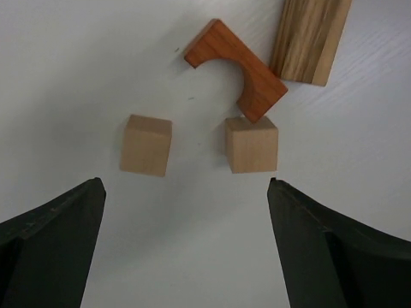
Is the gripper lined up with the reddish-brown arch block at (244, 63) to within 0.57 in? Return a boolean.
false
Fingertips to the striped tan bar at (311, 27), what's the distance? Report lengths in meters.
about 0.118 m
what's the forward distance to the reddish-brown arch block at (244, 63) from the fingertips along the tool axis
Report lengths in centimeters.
about 7.9 cm
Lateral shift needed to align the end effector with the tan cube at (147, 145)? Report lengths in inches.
1.0 in to the left
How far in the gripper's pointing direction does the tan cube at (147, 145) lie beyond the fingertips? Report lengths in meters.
about 0.054 m
